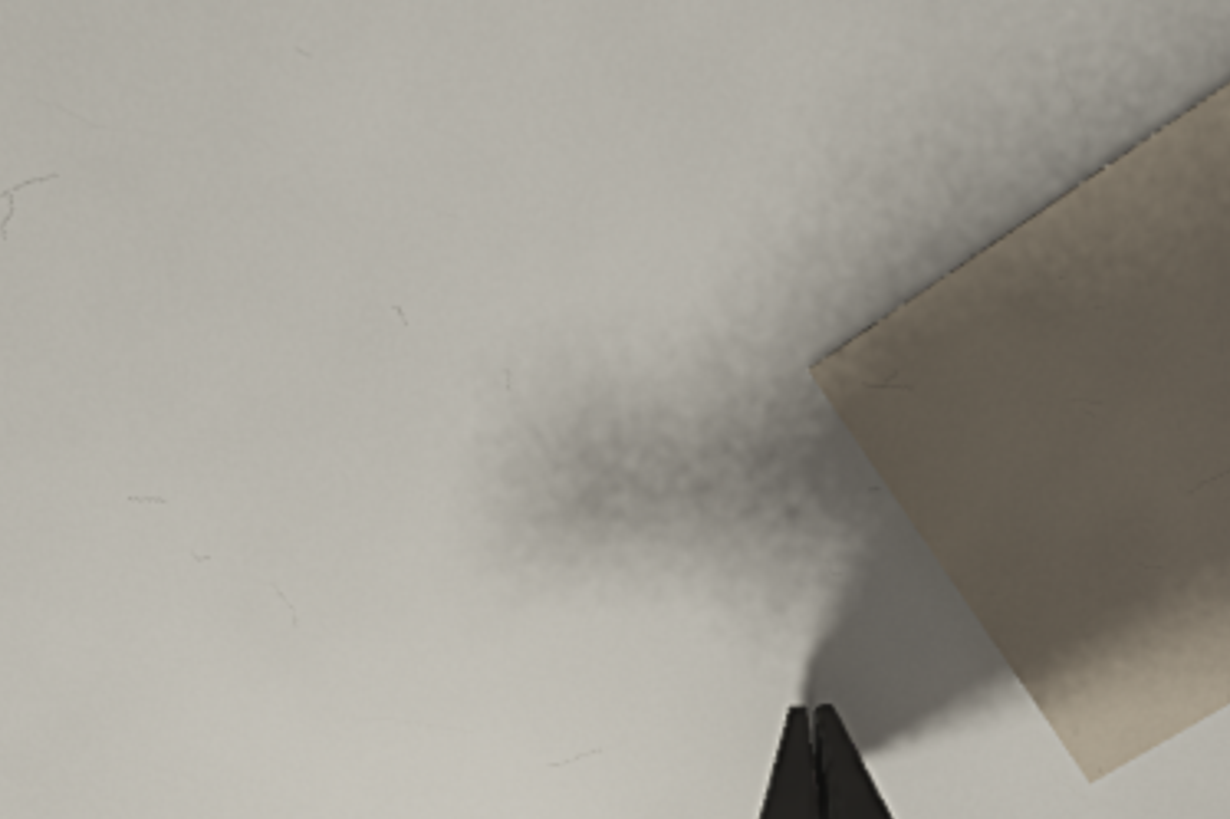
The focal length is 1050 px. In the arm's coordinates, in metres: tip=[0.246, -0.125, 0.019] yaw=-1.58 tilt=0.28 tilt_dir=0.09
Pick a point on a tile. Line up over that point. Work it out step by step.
Tile: at (1195, 416)
Spot straight below the gripper: (808, 732)
Offset right in the image ≈ 0.042 m
Offset up in the image ≈ 0.038 m
Image right, in the arm's axes = (cos(yaw), sin(yaw)) = (cos(-1.58), sin(-1.58)) = (-0.009, -1.000)
Image up, in the arm's axes = (-sin(yaw), cos(yaw)) = (1.000, -0.009)
Move = offset right × image right + offset up × image up = 0.042 × (-0.009, -1.000) + 0.038 × (1.000, -0.009) = (0.038, -0.042) m
Target = tip + move = (0.246, -0.125) + (0.038, -0.042) = (0.284, -0.167) m
Length of the move = √(0.038² + (-0.042)²) = 0.057 m
Lined up before the move (within 0.02 m)? 0.057 ≥ 0.02, so no
